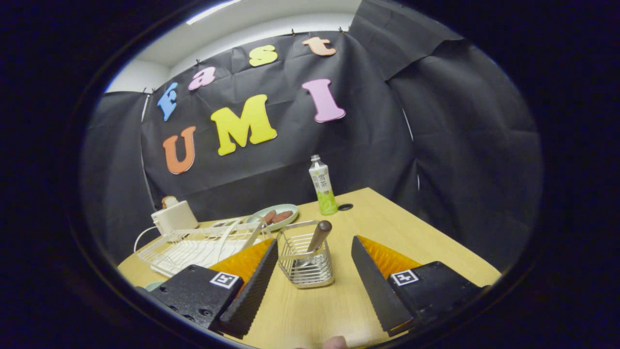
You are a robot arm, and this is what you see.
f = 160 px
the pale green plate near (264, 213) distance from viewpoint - 24 in
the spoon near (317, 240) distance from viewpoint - 6 in
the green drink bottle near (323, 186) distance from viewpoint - 18 in
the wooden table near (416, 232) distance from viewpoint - 10 in
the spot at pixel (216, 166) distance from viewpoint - 29 in
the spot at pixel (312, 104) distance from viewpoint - 28 in
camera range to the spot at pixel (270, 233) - 15 in
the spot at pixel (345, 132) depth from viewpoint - 29 in
